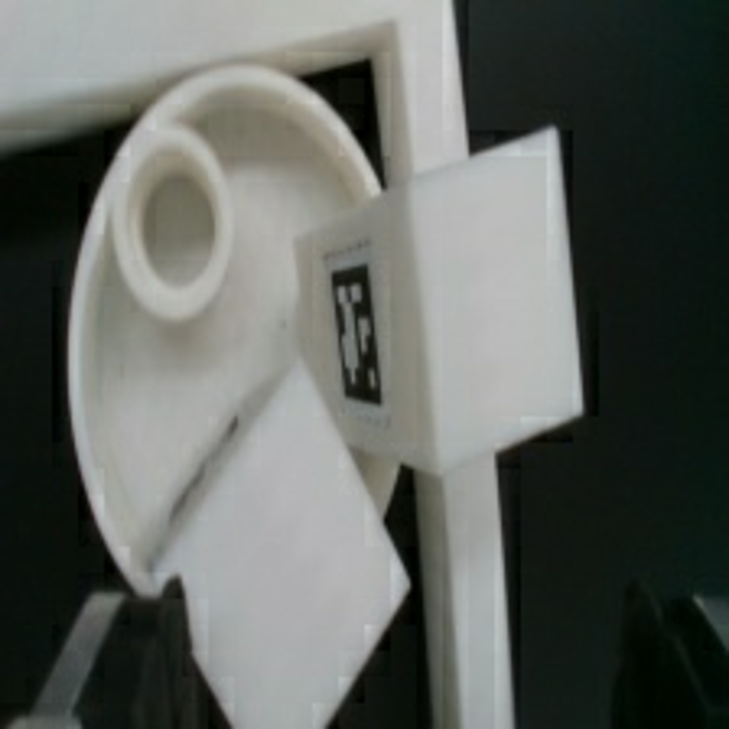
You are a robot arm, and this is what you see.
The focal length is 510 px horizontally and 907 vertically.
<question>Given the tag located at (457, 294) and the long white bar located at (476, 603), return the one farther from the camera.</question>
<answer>the long white bar</answer>
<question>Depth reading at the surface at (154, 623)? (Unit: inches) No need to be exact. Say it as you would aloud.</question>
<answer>three inches</answer>
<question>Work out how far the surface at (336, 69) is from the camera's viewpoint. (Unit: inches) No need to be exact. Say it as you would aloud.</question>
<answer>seven inches</answer>
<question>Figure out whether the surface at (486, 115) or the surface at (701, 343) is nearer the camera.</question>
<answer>the surface at (486, 115)</answer>
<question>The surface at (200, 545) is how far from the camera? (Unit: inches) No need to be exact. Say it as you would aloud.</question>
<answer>four inches</answer>
